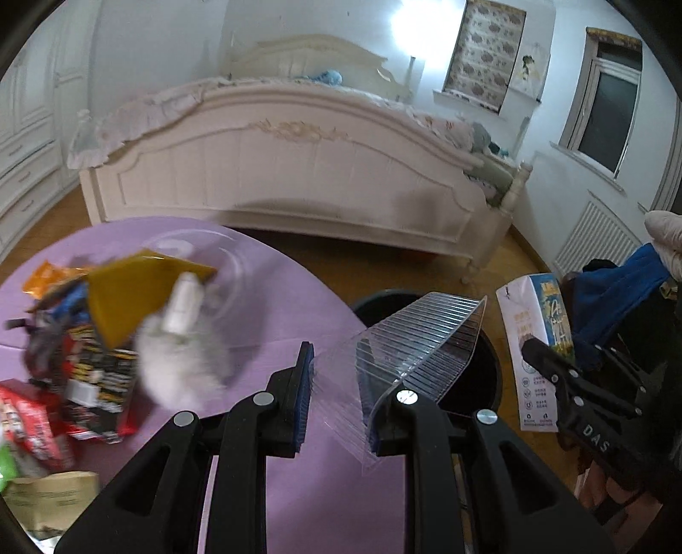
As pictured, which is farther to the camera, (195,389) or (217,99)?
(217,99)

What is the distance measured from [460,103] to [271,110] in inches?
93.67

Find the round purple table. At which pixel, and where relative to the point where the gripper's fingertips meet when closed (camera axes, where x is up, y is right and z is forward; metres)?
(264, 324), offset (0.002, -0.058, 0.083)

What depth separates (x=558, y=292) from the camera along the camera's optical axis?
154 mm

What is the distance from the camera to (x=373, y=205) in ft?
3.214

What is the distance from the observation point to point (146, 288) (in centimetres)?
14.9

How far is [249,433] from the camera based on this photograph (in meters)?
0.059

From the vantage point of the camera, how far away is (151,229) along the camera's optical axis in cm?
26.7

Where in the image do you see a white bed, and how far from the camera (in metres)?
(277, 171), 0.852 metres

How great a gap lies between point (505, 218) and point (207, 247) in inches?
46.84

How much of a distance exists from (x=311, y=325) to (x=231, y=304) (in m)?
0.074

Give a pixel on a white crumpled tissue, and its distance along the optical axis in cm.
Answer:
(179,367), 12.5 cm

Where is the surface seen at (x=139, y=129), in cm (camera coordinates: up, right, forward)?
(51.3, -64.6, 56.9)

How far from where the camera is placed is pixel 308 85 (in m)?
0.651

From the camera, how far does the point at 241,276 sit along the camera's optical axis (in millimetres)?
244

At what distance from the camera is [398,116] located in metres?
0.703

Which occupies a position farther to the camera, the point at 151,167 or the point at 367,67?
the point at 367,67

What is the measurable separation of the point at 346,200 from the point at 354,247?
367 millimetres

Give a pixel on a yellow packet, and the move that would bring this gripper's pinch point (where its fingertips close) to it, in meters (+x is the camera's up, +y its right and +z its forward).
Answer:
(132, 290), offset (0.031, -0.134, 0.006)

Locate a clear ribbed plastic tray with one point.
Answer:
(418,341)

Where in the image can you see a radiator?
(593, 239)

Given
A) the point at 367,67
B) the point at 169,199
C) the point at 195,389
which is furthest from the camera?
the point at 367,67

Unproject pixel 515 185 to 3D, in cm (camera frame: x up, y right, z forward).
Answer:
(43.6, 79.8, 89.4)
